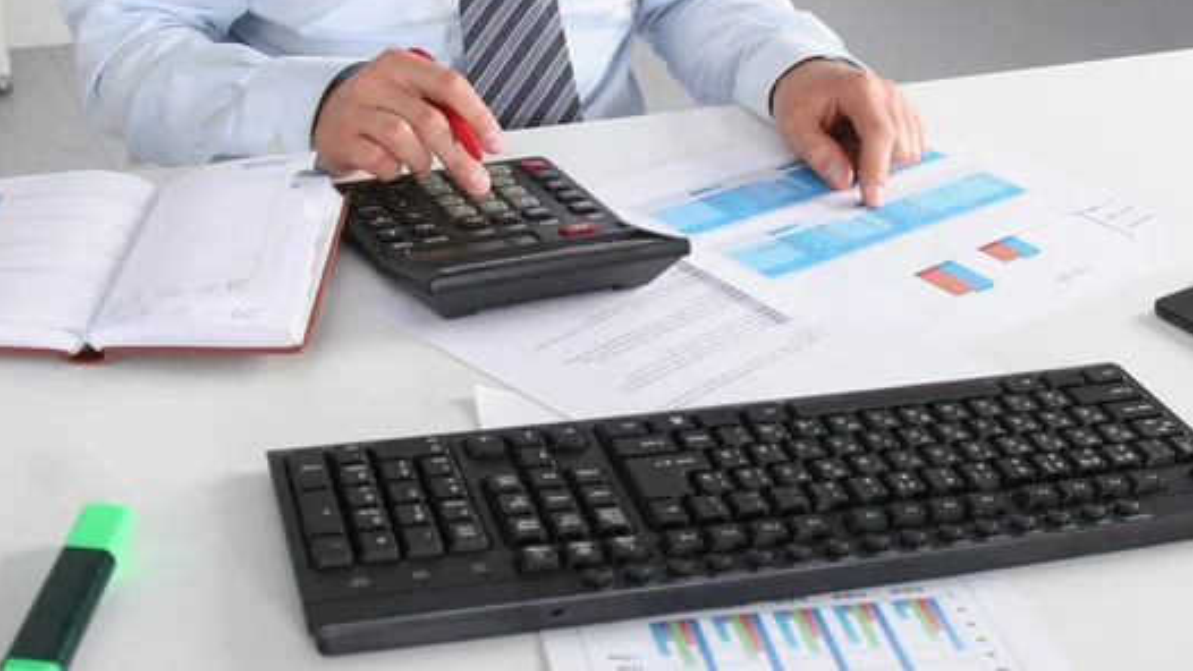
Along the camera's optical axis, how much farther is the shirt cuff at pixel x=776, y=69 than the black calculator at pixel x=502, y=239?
0.28 meters
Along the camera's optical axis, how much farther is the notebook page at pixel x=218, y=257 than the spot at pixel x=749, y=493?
0.19 meters
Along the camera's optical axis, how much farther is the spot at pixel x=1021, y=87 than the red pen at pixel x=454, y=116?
0.28 meters
